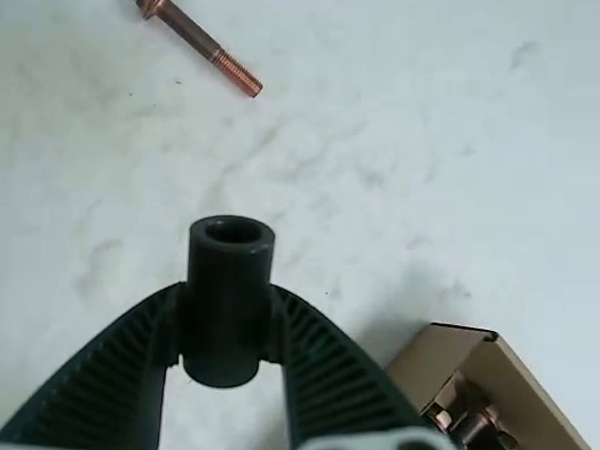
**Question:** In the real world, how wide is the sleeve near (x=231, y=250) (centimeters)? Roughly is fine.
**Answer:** About 2 cm across.

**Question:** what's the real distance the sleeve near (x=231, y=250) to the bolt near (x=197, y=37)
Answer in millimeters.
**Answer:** Around 177 mm.

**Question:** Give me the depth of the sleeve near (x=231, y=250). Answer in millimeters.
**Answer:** 117 mm or so.

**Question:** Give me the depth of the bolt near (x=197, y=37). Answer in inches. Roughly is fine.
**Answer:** About 10 in from the camera.

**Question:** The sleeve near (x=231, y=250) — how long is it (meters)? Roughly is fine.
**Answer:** I'd say 0.04 m.

